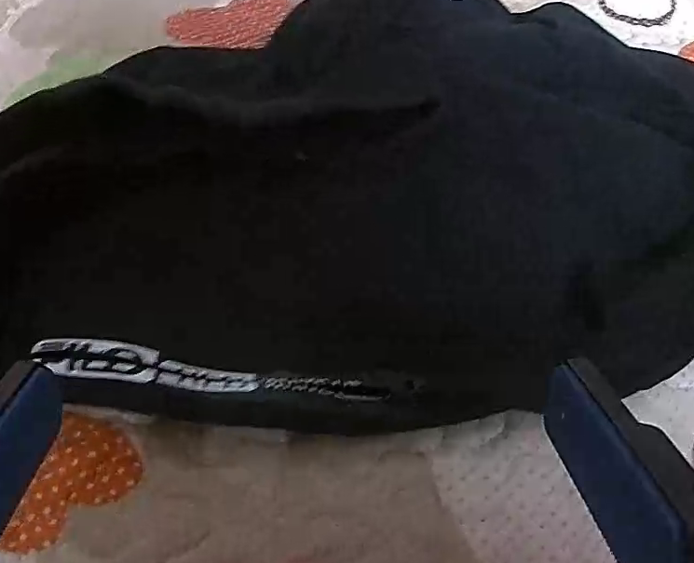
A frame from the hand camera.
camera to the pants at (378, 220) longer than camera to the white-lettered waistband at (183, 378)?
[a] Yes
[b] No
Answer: a
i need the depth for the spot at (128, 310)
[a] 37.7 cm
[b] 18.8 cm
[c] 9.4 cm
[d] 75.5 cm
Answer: b
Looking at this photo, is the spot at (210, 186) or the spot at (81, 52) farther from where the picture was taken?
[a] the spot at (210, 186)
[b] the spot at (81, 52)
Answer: b
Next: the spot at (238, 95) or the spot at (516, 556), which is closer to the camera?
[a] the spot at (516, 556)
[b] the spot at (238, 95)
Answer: a
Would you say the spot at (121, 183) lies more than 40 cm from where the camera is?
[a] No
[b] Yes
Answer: a
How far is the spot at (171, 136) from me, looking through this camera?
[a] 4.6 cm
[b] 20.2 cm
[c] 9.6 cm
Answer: b
